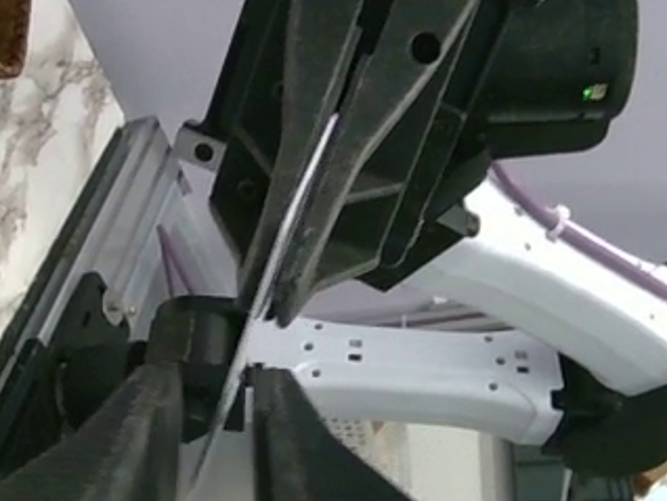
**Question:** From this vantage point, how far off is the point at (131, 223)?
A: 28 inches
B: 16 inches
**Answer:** A

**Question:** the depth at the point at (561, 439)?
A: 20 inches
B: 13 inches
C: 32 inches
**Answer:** A

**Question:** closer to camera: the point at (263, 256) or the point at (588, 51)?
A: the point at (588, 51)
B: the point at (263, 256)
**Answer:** B

